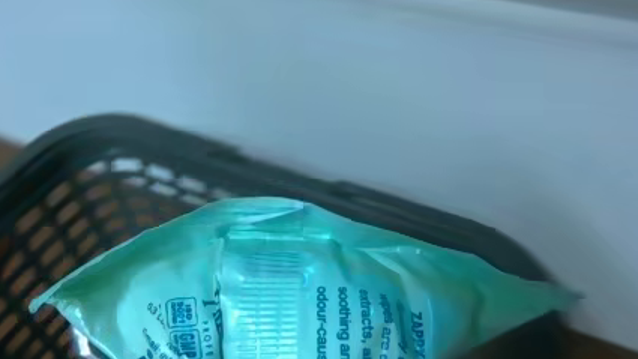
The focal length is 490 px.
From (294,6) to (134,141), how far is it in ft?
0.640

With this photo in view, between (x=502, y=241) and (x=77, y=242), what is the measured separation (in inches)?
14.57

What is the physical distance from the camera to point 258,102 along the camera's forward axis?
22.22 inches

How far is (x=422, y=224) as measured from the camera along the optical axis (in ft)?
1.153

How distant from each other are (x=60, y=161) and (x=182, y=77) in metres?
0.209

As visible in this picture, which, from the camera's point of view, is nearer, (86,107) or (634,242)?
(634,242)

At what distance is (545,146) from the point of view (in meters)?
0.455

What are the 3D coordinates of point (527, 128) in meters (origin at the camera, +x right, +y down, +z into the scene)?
(0.188, -0.046, 0.450)

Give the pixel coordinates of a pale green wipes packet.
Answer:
(272,313)

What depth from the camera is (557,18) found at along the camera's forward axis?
386 millimetres

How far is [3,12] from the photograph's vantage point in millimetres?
642

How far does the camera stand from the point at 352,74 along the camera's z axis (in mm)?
489

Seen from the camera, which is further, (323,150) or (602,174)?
(323,150)

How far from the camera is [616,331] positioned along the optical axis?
1.887ft

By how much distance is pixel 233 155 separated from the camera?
410 millimetres

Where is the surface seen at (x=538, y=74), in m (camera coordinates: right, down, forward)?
(0.181, -0.086, 0.415)

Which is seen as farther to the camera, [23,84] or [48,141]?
[23,84]

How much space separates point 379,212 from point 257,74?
25.2 cm
